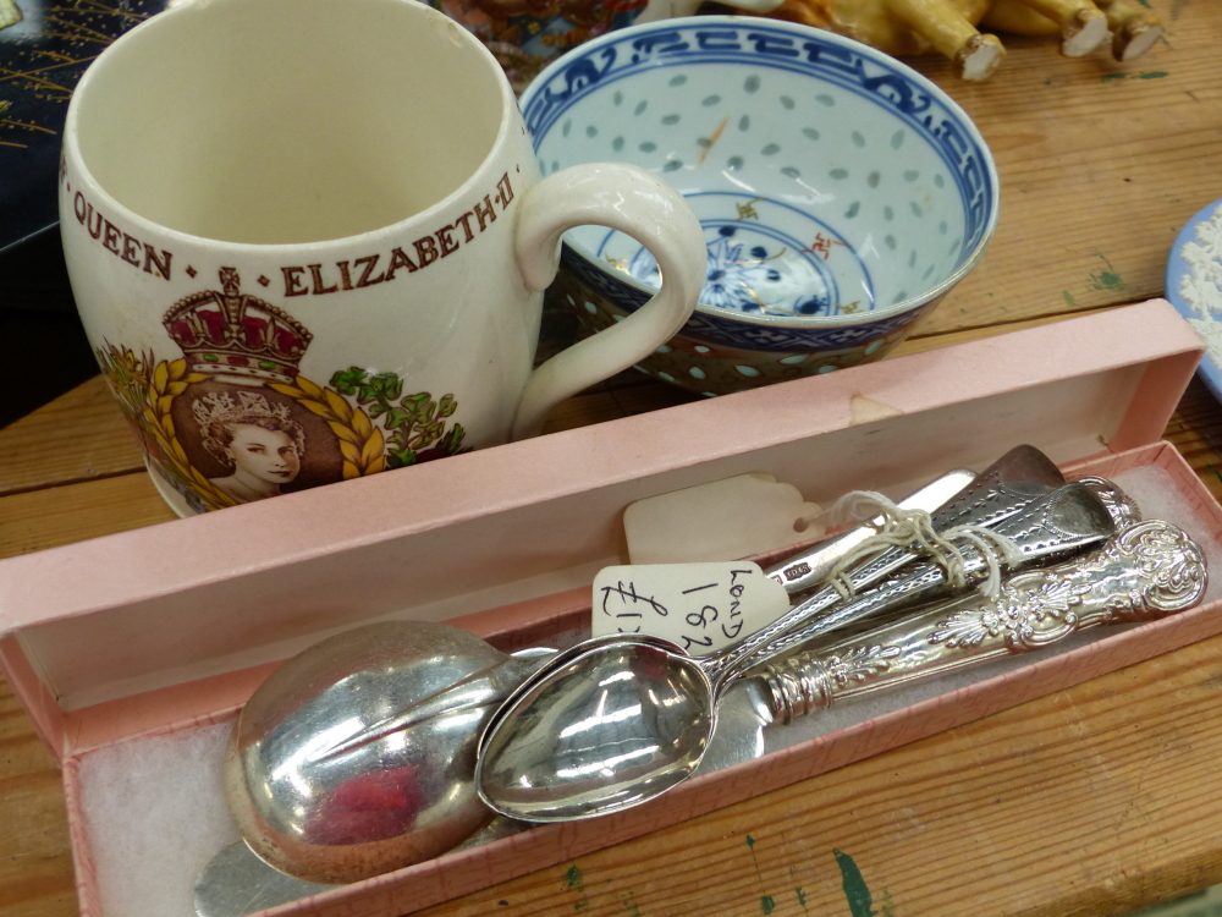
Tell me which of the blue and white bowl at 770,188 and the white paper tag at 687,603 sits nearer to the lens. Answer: The white paper tag, by the look of it.
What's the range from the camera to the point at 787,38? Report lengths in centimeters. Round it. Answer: Maybe 34 cm.
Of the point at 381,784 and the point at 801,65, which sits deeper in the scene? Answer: I think the point at 801,65.
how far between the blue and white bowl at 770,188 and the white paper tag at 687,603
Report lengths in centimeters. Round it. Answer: I get 13 cm.
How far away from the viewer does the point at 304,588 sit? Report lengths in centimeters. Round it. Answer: Approximately 24 cm.
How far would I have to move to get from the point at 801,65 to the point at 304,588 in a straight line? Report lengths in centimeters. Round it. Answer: Straight line: 18 cm.
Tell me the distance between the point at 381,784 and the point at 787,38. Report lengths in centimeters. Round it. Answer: It's about 20 cm.
